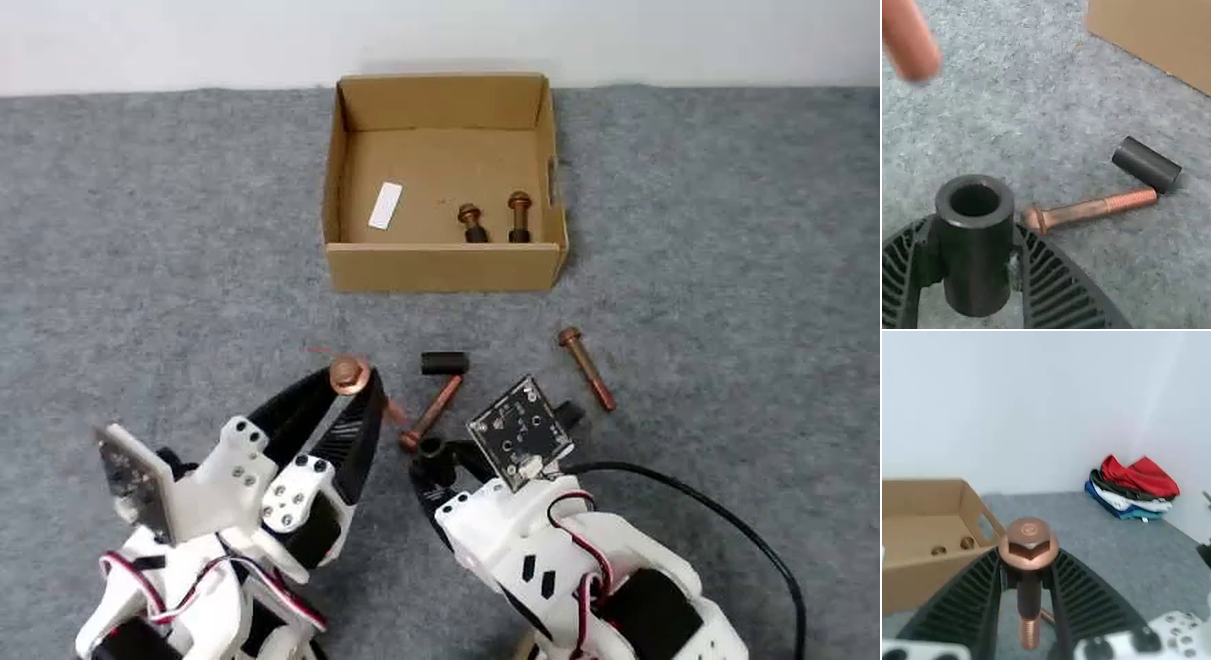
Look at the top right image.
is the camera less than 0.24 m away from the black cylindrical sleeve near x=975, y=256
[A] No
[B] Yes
B
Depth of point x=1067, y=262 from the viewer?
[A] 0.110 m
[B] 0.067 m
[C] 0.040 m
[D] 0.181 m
A
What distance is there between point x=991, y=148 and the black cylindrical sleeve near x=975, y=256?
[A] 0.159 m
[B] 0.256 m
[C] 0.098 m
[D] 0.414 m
A
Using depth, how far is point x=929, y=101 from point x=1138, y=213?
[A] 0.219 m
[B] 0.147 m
B
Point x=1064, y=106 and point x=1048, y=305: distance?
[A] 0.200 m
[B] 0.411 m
A
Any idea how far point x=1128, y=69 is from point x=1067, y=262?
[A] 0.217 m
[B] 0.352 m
A
